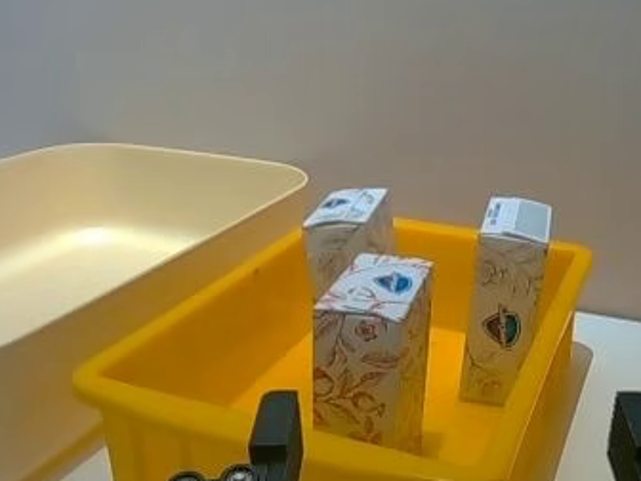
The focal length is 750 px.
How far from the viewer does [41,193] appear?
0.639 metres

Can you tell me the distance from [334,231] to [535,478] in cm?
15.5

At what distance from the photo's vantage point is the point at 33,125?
2.311 feet

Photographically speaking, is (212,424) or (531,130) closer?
(212,424)

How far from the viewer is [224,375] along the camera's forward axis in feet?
1.315

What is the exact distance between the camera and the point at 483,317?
38.0cm

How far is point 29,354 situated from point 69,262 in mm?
297

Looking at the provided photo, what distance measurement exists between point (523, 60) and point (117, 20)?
32.8cm

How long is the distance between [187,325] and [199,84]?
0.291m

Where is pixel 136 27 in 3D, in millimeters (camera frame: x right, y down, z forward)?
(-142, -167, 614)

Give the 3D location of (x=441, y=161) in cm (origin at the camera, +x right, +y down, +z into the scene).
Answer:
(8.7, -5.6, 53.0)

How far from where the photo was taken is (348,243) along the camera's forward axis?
0.381 metres

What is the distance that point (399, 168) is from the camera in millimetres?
548

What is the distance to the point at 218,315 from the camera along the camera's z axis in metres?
0.389

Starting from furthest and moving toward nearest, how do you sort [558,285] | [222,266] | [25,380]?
[222,266], [558,285], [25,380]

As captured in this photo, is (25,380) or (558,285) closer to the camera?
(25,380)

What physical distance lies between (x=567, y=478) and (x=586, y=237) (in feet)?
0.661

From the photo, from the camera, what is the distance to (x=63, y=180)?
655 mm

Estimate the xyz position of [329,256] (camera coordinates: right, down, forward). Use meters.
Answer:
(0.005, 0.008, 0.387)

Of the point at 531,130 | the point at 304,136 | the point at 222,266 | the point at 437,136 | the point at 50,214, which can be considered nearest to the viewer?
the point at 222,266

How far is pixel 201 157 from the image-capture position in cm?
61.7

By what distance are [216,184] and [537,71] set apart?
269 mm

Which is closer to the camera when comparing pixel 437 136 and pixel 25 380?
pixel 25 380
